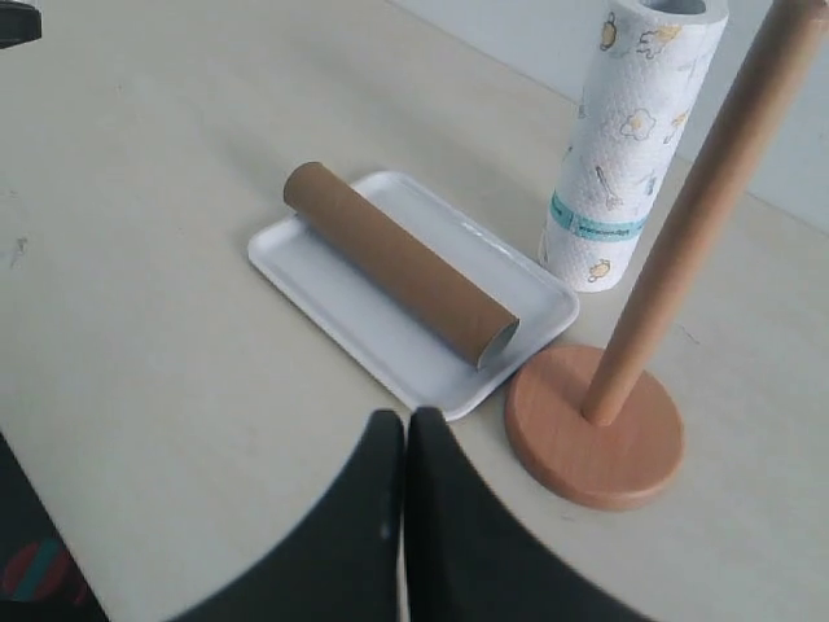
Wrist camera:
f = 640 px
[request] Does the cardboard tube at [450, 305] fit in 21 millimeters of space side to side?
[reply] no
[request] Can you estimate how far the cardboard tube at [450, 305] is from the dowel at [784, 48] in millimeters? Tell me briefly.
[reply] Looks like 298 millimeters.
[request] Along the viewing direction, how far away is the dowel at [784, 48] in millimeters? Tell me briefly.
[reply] Approximately 257 millimeters.
